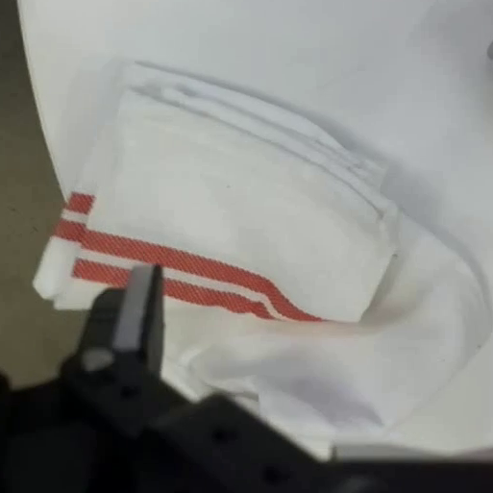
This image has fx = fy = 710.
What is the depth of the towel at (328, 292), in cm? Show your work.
True size ≈ 20.2 cm
Edge pixels: (78, 181), (470, 355)
Size in pixels = √((470 − 78)² + (355 − 181)²) = 429 px
Distance from the camera = focal length × true size ÷ size in pixels = 710 × 20.2 ÷ 429 = 33.4 cm
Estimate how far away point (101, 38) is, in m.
0.348
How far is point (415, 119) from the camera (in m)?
0.330
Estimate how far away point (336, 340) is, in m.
0.332
